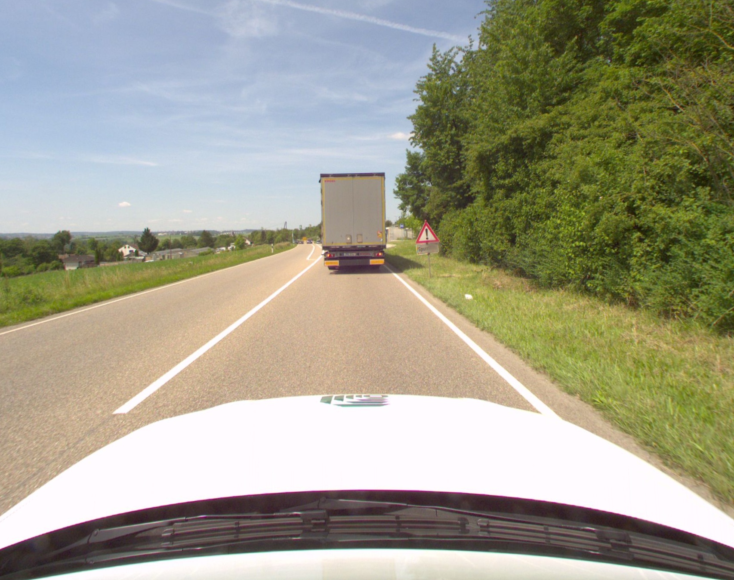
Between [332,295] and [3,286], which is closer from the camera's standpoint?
[332,295]

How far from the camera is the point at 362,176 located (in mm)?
15618

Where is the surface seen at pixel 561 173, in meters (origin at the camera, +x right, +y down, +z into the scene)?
(4.65, -2.77, 9.96)

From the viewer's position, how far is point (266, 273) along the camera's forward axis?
18.2 metres

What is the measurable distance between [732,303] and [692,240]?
1.30 meters

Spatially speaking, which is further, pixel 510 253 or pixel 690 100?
pixel 510 253

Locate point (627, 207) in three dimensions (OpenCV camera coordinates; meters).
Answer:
(5.05, -1.61, 8.25)

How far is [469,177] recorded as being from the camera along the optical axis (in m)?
21.2

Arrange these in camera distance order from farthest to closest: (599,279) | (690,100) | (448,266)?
1. (448,266)
2. (599,279)
3. (690,100)

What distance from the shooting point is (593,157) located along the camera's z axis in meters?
9.08

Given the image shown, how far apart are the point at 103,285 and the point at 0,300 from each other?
4.78 meters

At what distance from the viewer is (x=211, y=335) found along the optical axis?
254 inches

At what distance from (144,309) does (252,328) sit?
424 centimetres

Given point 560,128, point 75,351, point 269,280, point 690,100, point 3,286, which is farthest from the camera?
point 269,280

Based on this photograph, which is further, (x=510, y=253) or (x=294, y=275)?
(x=294, y=275)

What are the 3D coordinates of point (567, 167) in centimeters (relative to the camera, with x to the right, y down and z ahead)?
(442, -270, 917)

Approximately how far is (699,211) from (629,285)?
1670mm

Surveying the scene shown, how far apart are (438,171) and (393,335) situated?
823 inches

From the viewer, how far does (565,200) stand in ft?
32.5

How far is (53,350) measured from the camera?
6.18 metres

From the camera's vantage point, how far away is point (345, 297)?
1037 cm

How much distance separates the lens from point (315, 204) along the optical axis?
15.7 metres

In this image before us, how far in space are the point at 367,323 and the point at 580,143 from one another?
21.4 ft
